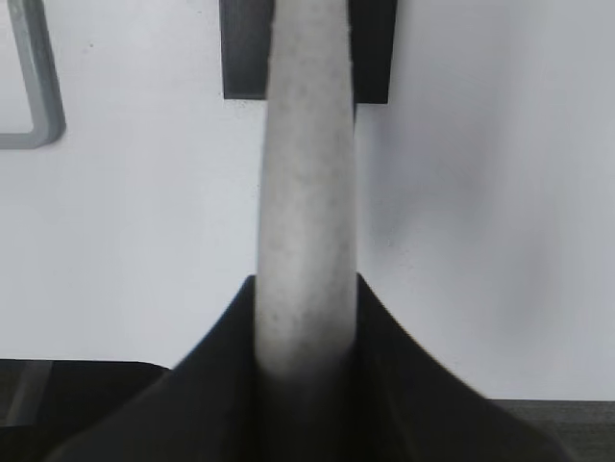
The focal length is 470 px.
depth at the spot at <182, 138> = 24.0 cm
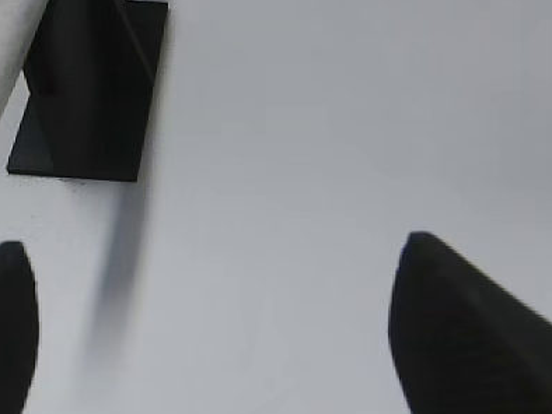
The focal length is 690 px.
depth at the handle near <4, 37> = 27.0 cm
